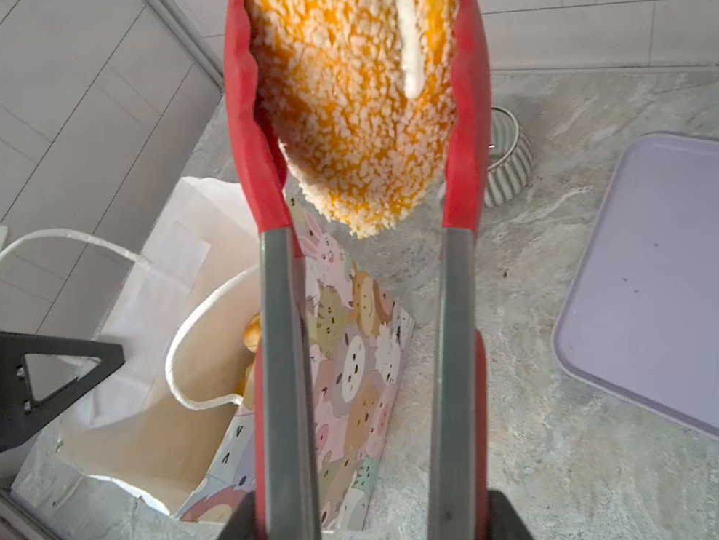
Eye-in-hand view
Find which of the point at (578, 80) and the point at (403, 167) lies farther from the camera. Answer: the point at (578, 80)
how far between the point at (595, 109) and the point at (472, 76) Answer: 21.8 inches
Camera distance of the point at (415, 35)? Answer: 4.0 inches
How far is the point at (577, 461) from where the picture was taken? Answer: 17.3 inches
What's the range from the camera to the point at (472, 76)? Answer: 4.0 inches
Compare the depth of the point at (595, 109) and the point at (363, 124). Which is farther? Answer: the point at (595, 109)
